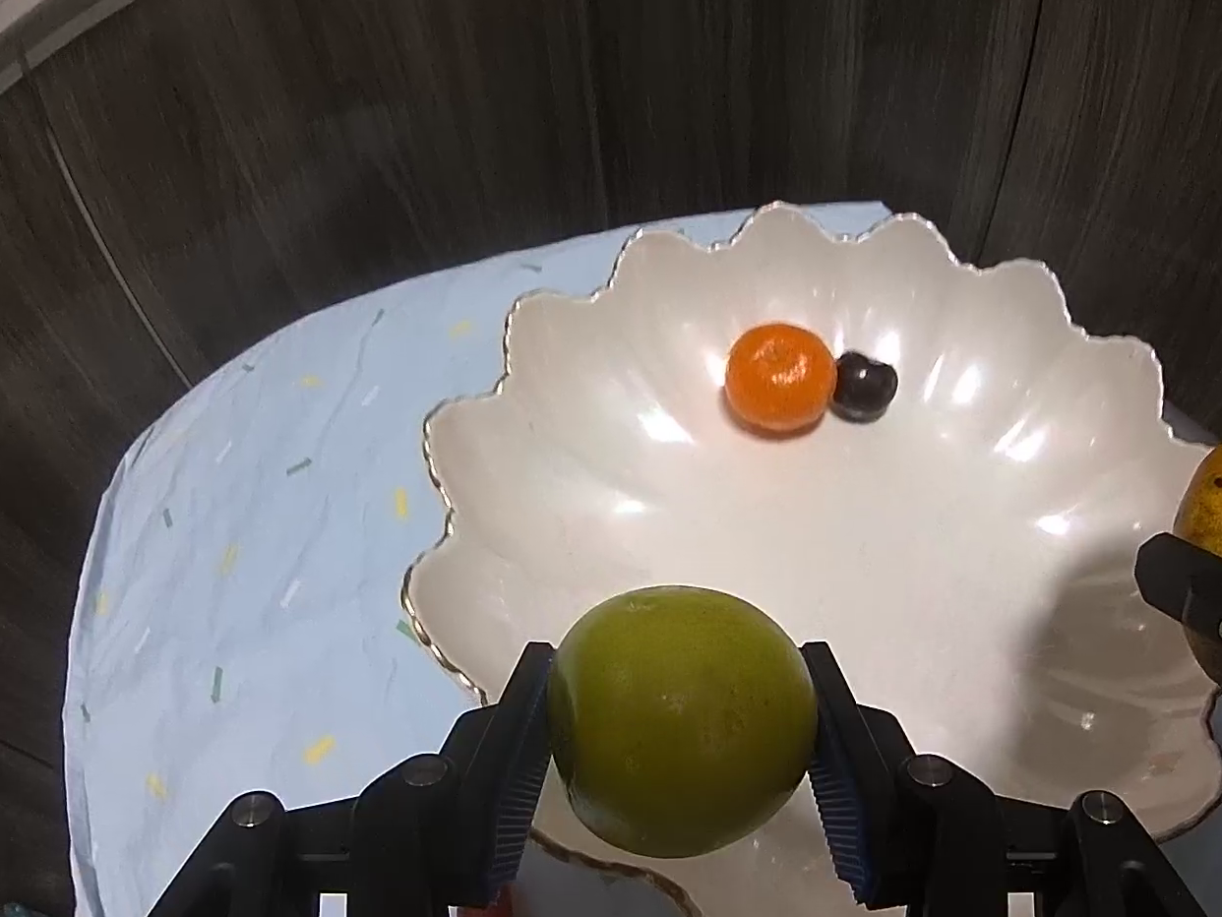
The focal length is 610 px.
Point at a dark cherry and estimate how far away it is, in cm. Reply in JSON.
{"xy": [866, 386], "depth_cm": 24.0}
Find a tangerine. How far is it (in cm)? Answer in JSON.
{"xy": [778, 364], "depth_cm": 22.7}
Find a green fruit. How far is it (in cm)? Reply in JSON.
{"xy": [680, 697], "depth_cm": 8.1}
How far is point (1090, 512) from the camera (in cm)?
20.6
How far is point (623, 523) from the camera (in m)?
0.227
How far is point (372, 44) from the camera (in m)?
0.299
